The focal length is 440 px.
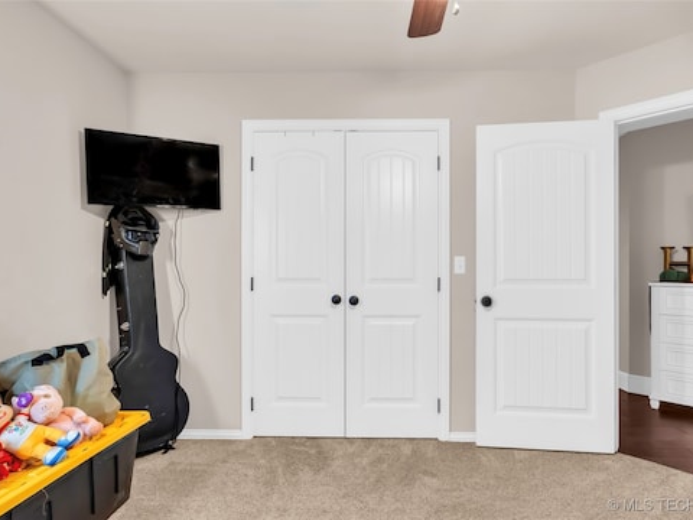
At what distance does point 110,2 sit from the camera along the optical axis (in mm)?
2198

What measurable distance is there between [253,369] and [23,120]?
183cm

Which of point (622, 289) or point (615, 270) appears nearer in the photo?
point (615, 270)

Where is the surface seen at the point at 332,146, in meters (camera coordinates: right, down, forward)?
(-0.09, -0.74, 2.89)

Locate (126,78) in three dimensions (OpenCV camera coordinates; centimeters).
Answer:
(-144, -119, 295)

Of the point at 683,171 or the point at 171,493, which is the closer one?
the point at 171,493

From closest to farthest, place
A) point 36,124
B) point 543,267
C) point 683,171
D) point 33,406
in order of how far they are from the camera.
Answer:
1. point 33,406
2. point 36,124
3. point 543,267
4. point 683,171

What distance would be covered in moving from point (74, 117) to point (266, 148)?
106 centimetres

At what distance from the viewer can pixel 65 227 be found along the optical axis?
2.40m

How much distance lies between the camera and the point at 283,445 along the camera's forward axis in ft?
9.13

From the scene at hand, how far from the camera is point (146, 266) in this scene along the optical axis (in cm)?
272

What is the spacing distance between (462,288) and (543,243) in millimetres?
569

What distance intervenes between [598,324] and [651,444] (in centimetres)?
94

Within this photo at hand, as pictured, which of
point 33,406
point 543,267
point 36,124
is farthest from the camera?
point 543,267

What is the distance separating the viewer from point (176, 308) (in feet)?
9.71

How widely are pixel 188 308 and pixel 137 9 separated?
1728 millimetres

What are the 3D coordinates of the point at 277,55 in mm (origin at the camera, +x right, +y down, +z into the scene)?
(-412, -1242, 2693)

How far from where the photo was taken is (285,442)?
111 inches

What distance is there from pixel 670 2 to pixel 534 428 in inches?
95.1

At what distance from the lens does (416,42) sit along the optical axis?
250 cm

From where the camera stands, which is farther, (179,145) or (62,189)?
(179,145)

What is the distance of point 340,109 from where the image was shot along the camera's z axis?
2908 millimetres

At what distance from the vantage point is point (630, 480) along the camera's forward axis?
7.44ft
